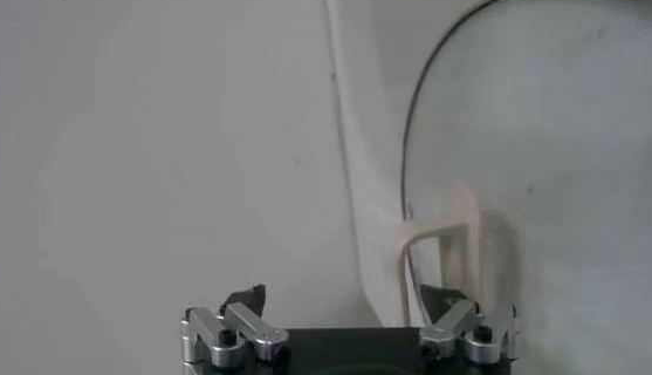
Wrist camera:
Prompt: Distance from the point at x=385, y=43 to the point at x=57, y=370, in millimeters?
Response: about 629 mm

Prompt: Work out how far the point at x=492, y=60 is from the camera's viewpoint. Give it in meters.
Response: about 0.202 m

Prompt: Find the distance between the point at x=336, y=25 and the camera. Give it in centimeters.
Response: about 49.1 cm

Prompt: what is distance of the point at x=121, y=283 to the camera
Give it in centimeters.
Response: about 54.2 cm

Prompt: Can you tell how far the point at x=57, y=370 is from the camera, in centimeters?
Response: about 54.6 cm

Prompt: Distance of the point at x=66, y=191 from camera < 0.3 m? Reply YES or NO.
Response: NO

